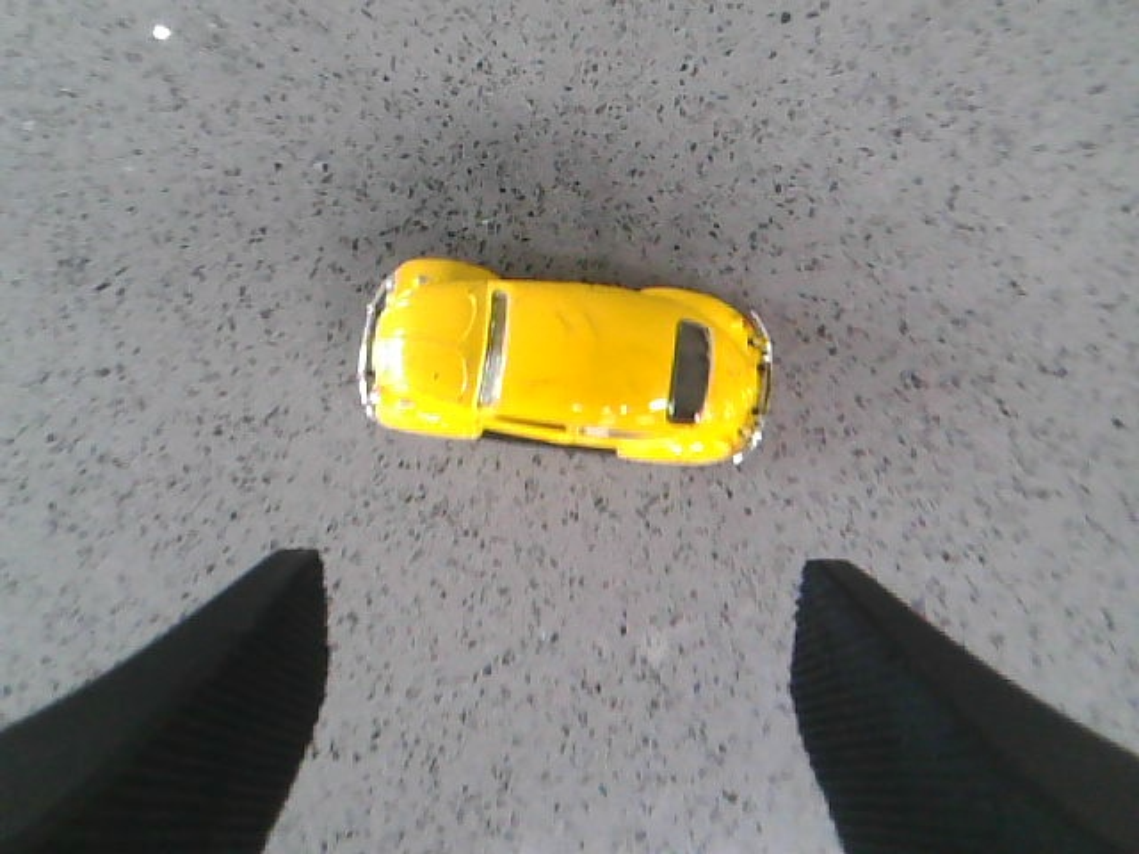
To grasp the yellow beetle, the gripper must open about 4.2 centimeters.
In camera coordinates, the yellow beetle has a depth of 22.0 centimeters.
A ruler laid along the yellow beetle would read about 11.2 centimeters.
